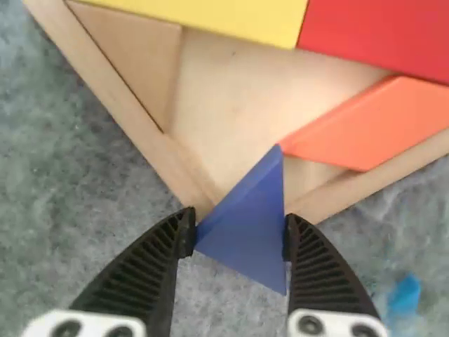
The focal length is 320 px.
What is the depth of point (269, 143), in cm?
11.8
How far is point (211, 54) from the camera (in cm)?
10.7
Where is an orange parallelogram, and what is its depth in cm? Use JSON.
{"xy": [365, 133], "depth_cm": 11.0}
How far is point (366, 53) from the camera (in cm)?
10.0
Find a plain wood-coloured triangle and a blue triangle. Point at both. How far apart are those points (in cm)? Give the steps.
Plain wood-coloured triangle: pixel (133, 49), depth ≈ 9.9 cm
Blue triangle: pixel (252, 210), depth ≈ 10.9 cm
Gap across the image ≈ 6.4 cm
Depth gap = 10.9 − 9.9 = 1.0 cm
Straight-line distance = √(gap across the image² + depth gap²) = √(6.4² + 1.0²) = 6.5 cm
